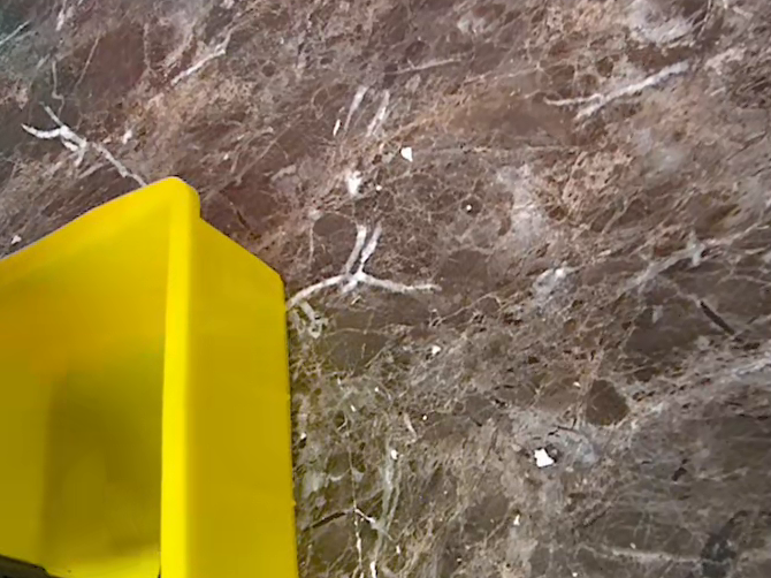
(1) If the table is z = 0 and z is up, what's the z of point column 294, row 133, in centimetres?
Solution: 0.0 cm
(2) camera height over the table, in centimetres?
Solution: 27.1 cm
